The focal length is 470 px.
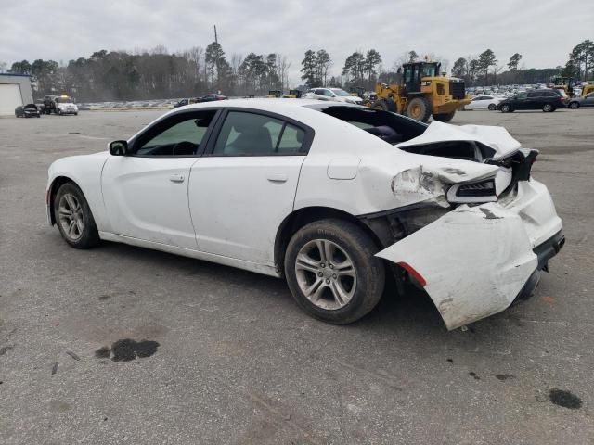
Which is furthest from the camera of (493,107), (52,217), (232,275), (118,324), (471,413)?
(493,107)

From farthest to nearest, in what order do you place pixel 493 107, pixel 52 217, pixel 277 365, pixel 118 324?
pixel 493 107
pixel 52 217
pixel 118 324
pixel 277 365

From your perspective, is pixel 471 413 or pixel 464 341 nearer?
pixel 471 413

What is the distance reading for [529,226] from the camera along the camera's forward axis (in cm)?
307

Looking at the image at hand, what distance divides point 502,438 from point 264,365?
1.30m

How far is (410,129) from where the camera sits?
4.04 metres

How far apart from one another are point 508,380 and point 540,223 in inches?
45.5

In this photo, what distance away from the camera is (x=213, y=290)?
3.86 meters

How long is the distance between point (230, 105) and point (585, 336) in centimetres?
302

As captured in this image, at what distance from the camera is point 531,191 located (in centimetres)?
341

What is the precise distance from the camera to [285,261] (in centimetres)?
338

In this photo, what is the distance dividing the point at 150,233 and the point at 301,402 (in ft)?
7.61

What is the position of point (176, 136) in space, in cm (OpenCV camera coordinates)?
(-112, -80, 441)

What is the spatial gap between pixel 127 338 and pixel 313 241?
1.38 metres

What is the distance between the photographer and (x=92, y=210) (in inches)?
182

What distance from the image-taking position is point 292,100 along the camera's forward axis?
12.6ft

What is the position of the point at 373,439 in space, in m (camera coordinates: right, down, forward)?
(0.35, 1.00, 2.17)

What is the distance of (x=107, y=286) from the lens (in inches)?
156

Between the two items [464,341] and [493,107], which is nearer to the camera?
[464,341]

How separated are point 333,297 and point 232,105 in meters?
1.74

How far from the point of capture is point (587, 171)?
905cm

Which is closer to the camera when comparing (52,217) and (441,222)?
(441,222)

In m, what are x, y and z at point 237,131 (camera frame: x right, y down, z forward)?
(-0.47, -0.72, 3.72)
